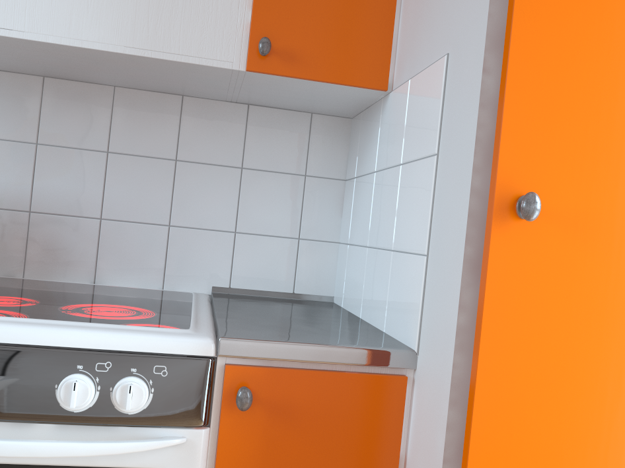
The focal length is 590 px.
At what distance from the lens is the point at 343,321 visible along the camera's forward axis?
1.35m

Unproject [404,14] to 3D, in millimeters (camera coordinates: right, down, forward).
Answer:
(213, -508, 1360)

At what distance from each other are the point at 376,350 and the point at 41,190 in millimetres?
1048

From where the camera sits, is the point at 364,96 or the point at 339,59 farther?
the point at 364,96

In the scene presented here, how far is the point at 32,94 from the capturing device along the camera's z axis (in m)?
1.57

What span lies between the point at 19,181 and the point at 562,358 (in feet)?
4.58

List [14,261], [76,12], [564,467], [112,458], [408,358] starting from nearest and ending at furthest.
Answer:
[564,467], [112,458], [408,358], [76,12], [14,261]

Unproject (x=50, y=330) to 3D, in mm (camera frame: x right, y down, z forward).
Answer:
(-435, 160, 961)

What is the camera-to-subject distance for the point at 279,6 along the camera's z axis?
1333 mm

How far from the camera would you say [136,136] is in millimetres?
1622

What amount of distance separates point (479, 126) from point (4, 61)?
1.19 m

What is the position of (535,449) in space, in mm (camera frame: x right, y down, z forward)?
(316, 306, 840)

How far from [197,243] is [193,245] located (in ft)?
0.05

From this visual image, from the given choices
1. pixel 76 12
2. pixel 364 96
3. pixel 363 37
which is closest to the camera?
pixel 76 12

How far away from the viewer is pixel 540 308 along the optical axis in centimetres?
84

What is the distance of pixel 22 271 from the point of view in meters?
1.57

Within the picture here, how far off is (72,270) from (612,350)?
4.34ft

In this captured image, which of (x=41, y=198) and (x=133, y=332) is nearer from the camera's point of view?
(x=133, y=332)

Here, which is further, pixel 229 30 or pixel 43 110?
pixel 43 110

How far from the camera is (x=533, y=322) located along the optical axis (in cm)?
84

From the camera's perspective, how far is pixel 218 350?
3.32 feet

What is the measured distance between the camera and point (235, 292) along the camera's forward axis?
5.50 ft

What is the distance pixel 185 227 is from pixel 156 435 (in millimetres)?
760
